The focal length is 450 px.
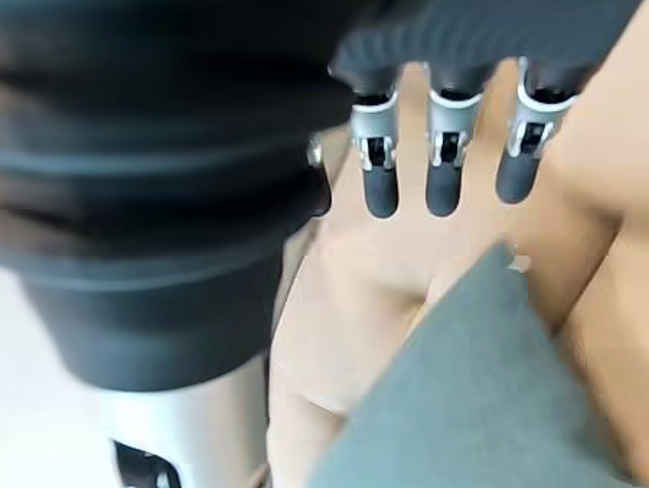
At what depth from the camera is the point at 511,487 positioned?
0.874ft

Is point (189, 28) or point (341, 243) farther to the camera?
point (341, 243)

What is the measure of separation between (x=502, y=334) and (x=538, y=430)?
0.277ft

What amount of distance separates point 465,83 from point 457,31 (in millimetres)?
49

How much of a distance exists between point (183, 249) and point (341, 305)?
54.1 centimetres

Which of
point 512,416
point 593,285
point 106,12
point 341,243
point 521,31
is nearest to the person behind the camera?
point 106,12

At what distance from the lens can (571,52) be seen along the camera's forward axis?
72 mm

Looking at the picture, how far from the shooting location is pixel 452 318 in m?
0.38

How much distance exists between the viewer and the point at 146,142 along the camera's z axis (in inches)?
1.76

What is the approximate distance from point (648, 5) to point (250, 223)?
404 millimetres

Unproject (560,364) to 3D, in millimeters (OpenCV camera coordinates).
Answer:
(184, 93, 336)

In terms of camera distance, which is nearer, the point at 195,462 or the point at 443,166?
the point at 195,462

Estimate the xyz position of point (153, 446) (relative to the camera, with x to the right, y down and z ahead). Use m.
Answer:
(-0.025, 0.030, 0.067)

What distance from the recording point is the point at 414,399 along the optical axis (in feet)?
1.20

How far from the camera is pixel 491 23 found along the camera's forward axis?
0.06 metres

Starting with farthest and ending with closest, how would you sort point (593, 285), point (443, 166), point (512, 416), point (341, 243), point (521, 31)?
1. point (341, 243)
2. point (593, 285)
3. point (512, 416)
4. point (443, 166)
5. point (521, 31)

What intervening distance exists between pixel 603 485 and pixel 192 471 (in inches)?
9.59

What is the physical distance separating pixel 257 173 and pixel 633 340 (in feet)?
1.30

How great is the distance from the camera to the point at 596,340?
1.237 ft

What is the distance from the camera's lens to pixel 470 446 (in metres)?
0.31

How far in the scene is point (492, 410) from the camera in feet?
1.07

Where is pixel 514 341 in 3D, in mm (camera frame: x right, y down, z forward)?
(152, 77, 348)

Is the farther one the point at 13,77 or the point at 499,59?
the point at 499,59
